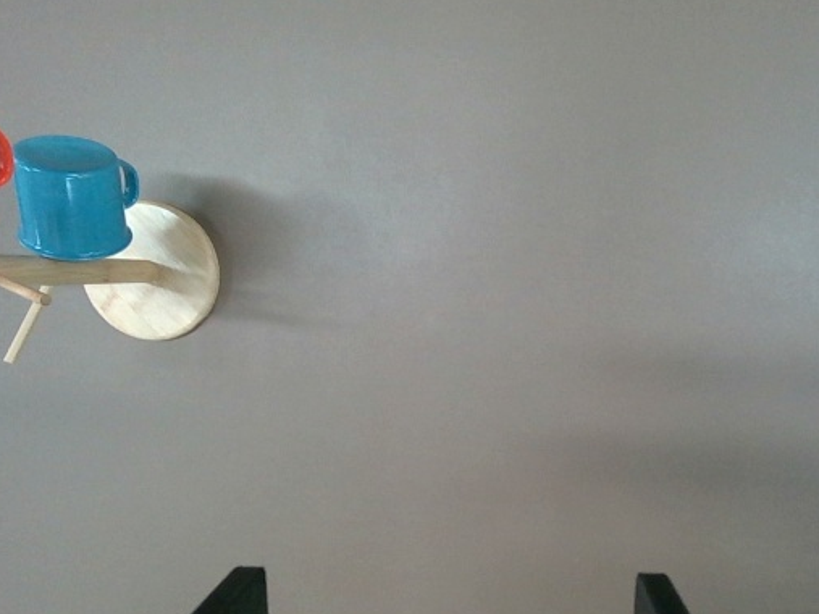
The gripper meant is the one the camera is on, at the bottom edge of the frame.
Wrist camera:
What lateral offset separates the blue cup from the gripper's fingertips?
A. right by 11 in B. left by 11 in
B.
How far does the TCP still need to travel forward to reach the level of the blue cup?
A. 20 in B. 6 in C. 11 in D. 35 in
C.
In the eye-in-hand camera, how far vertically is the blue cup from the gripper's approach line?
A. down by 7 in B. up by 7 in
B.
